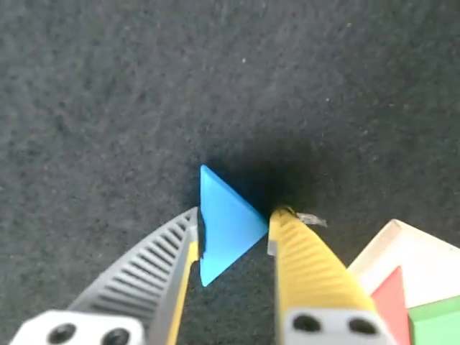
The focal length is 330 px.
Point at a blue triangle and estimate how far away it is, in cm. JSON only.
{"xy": [224, 226], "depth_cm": 11.5}
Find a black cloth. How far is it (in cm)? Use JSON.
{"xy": [144, 86], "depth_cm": 9.7}
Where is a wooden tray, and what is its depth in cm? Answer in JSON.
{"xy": [392, 241], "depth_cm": 12.4}
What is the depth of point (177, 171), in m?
0.111
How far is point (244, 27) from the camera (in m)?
0.091
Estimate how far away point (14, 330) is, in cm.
14.5
